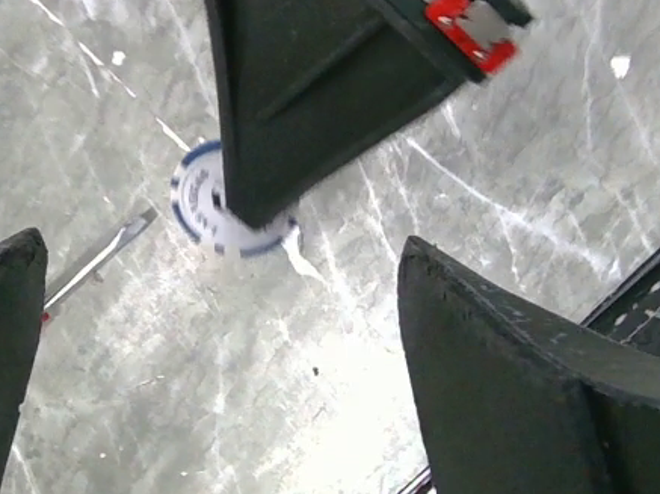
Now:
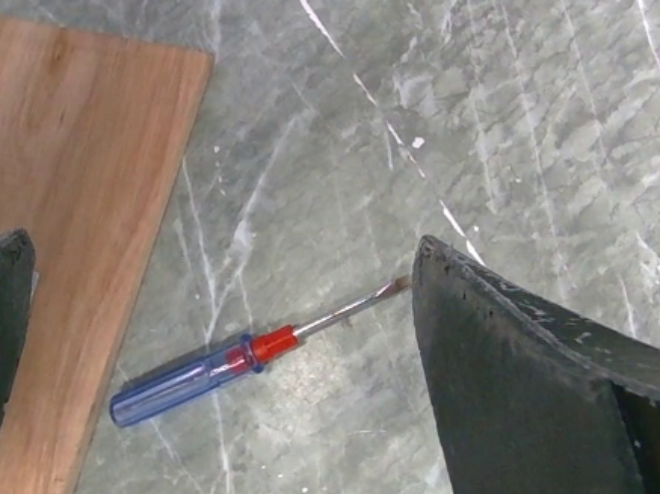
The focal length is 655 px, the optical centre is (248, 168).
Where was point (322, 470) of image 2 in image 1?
[114, 432]
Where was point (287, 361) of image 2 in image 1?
[49, 335]
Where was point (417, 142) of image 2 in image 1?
[117, 58]
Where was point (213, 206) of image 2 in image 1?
out of view
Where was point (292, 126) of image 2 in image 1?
out of view
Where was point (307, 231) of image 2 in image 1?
[27, 192]
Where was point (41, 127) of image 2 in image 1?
out of view
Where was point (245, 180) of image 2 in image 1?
out of view
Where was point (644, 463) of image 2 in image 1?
on the gripper
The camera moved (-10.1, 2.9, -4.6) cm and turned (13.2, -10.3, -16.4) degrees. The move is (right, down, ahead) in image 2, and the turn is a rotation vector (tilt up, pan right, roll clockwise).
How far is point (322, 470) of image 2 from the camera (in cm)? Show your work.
Match in image 1: (114, 432)
Lens distortion: small
Without the rotation = (114, 432) rotated by (-13.2, 10.3, 16.4) degrees = (126, 576)
Disparity in x = 126 - 322 = -196 px
Pixels from centre = 126 - 248 = -122 px
Depth = (focal length * move right - pixels from centre * move ahead) / disparity = (655 * (-10.1) - (-122) * (-4.6)) / (-196) = (-6615.5 - 561.2) / (-196) = -7176.7 / (-196) = 36.6 cm
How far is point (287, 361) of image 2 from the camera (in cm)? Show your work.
Match in image 1: (49, 335)
Lens distortion: small
Without the rotation = (49, 335) rotated by (-13.2, 10.3, 16.4) degrees = (99, 444)
Disparity in x = 99 - 287 = -188 px
Pixels from centre = 99 - 248 = -149 px
Depth = (focal length * move right - pixels from centre * move ahead) / disparity = (655 * (-10.1) - (-149) * (-4.6)) / (-188) = (-6615.5 - 685.4) / (-188) = -7300.9 / (-188) = 38.8 cm
